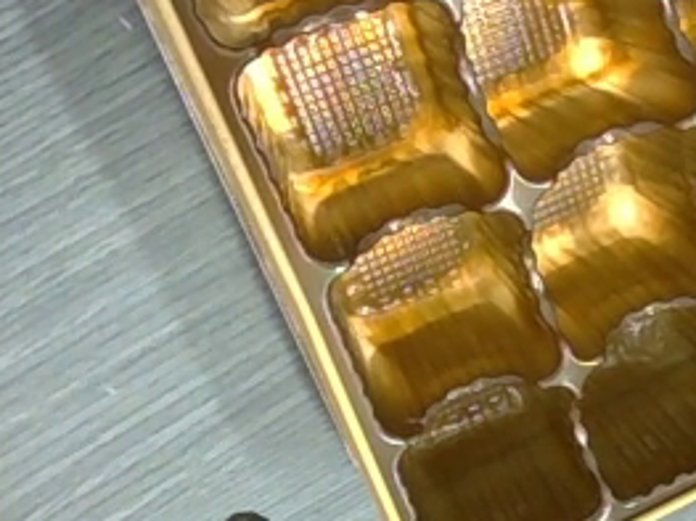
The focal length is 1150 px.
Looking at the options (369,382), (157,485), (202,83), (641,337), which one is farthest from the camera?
(157,485)

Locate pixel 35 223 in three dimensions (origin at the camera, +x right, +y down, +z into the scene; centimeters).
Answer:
(-6.8, -0.7, 26.0)

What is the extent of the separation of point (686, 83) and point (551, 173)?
35 mm

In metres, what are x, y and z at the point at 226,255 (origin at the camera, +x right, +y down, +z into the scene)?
(-0.028, -0.001, 0.273)

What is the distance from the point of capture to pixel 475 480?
259 millimetres

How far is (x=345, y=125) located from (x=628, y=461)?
0.10m

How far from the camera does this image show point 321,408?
29.3 centimetres

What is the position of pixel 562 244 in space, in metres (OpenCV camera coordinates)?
(0.049, -0.003, 0.262)

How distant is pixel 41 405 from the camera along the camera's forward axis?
0.901 ft

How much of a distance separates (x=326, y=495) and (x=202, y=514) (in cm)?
3.3

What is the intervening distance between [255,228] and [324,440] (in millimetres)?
95

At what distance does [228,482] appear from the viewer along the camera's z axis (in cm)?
29.4

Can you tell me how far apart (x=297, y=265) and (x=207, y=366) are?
0.07 meters

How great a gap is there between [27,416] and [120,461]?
2.5cm

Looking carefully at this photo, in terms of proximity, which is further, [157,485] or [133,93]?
[157,485]

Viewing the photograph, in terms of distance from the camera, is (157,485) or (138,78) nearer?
(138,78)

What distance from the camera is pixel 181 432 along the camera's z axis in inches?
11.24

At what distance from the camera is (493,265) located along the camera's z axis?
25.4cm

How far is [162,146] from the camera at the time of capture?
26.1 cm

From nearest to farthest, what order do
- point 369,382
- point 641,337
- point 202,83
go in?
1. point 202,83
2. point 369,382
3. point 641,337

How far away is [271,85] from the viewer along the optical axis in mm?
253

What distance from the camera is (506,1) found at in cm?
25.7

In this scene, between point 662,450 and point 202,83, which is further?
point 662,450
